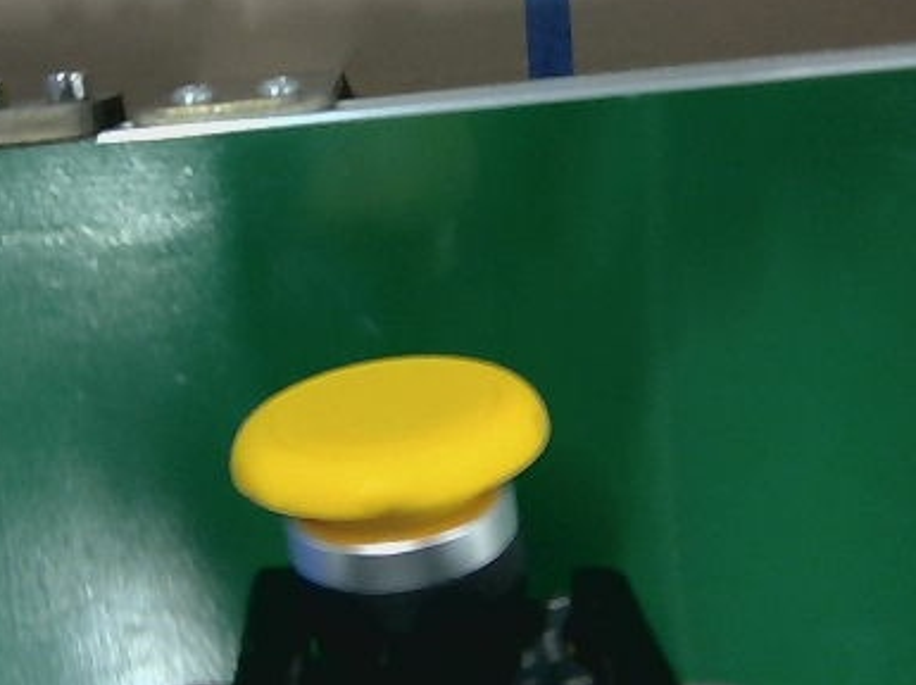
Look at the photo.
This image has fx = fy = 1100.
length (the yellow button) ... 4 cm
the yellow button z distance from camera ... 15 cm
